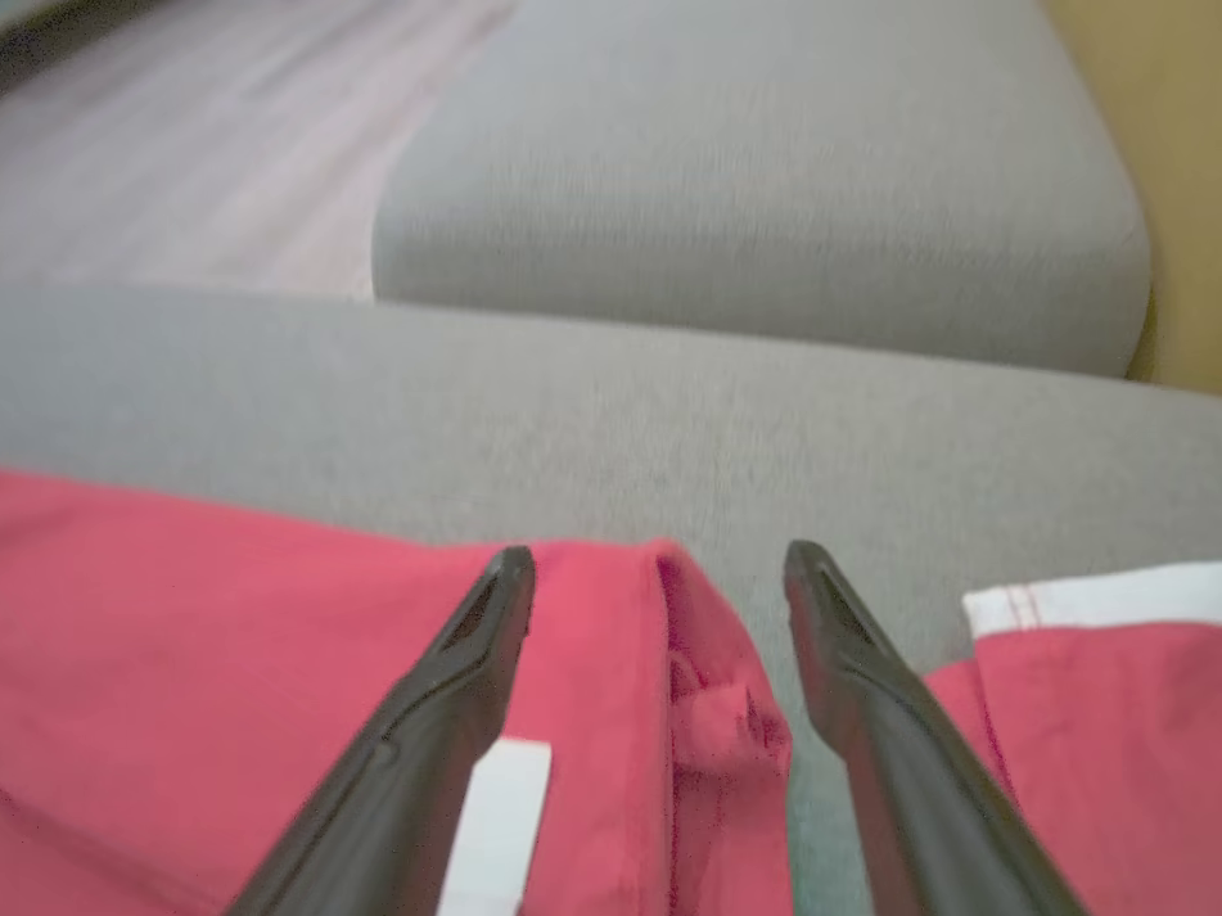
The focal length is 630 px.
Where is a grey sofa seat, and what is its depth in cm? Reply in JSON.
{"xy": [783, 168], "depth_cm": 41.1}
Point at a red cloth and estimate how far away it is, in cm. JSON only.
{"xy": [126, 653], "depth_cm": 17.9}
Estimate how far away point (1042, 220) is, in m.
0.39
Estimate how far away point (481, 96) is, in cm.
49.8
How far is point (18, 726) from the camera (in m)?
0.17
